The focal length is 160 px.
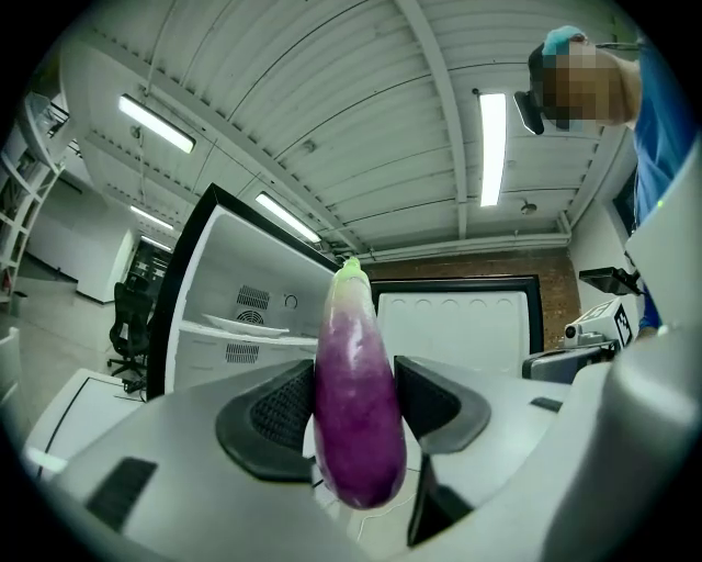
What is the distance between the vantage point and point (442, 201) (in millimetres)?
2038

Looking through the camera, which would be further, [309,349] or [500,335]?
[309,349]

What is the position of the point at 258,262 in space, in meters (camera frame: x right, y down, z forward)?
(-0.210, -0.034, 0.339)

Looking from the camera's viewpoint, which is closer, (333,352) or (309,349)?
(333,352)

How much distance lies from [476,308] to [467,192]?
88.59 inches

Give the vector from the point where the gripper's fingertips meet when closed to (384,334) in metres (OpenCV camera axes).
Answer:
(0.069, 0.082, 0.273)

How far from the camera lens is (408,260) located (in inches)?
121.30

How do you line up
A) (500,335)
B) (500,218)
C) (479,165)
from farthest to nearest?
(500,218) > (479,165) > (500,335)

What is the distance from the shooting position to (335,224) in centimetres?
277.8

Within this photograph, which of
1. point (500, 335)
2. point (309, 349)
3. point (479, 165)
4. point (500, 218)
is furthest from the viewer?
point (500, 218)

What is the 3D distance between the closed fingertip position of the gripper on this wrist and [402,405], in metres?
0.042

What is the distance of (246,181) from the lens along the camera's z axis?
2.054 metres

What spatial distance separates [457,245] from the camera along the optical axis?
2.335m

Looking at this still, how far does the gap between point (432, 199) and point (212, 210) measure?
2493mm

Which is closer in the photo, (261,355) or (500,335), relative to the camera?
(500,335)

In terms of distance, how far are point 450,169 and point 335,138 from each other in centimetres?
133.3

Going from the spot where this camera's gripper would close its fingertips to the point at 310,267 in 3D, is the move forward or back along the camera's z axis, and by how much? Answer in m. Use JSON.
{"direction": "forward", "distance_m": 0.225}

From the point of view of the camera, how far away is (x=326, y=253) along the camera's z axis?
11.471 feet

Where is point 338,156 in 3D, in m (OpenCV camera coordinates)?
(-0.164, -1.399, 1.648)

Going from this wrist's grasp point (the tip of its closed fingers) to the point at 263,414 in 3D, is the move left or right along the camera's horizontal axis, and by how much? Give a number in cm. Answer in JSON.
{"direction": "left", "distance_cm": 4.1}

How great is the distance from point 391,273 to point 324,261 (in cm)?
294.7

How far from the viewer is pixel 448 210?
2.142 metres

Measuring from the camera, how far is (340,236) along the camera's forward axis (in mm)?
2983

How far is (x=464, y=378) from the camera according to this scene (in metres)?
0.055

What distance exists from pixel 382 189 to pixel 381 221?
2.214 ft

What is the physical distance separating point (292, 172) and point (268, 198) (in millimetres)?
467

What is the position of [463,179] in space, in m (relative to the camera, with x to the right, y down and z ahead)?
(1.172, -1.045, 1.406)
